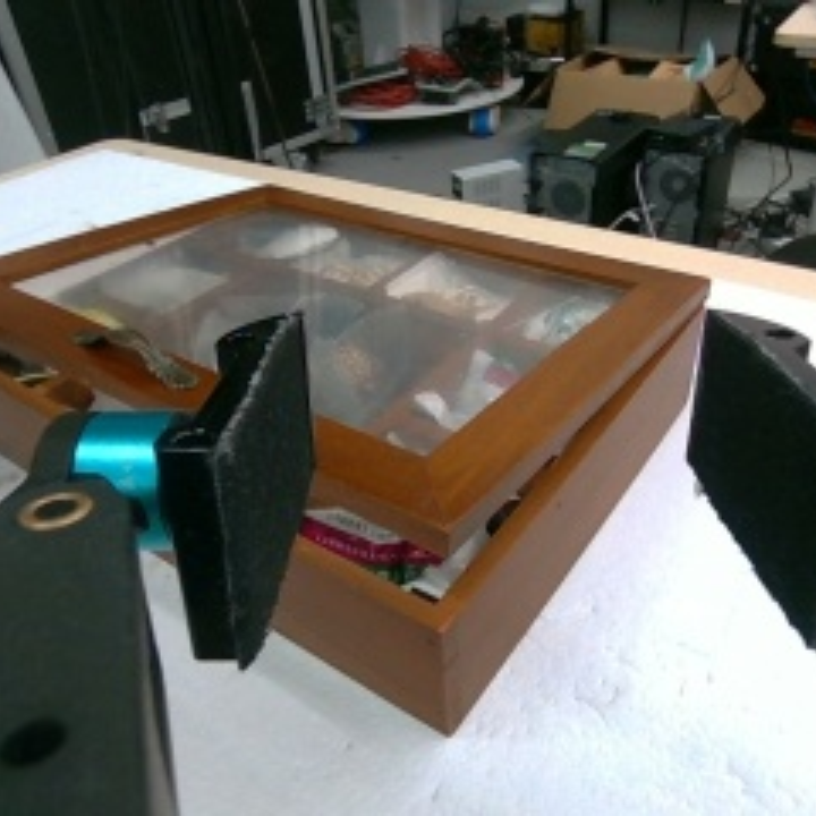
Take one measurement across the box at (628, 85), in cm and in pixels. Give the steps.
True span: about 64.2 cm
Opposite edges: (547, 89), (751, 81)
Span in the image = sqrt((751 - 547)^2 + (89 - 81)^2) = 204 px
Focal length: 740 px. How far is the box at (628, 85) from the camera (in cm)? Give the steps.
Depth = focal length * true span / span in the image = 740 * 64.2 / 204 = 232.9 cm
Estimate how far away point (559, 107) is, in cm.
248.1
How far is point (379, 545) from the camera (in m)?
0.214
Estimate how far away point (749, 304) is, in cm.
40.7
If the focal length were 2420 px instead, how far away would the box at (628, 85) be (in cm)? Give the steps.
Depth = focal length * true span / span in the image = 2420 * 64.2 / 204 = 761.6 cm
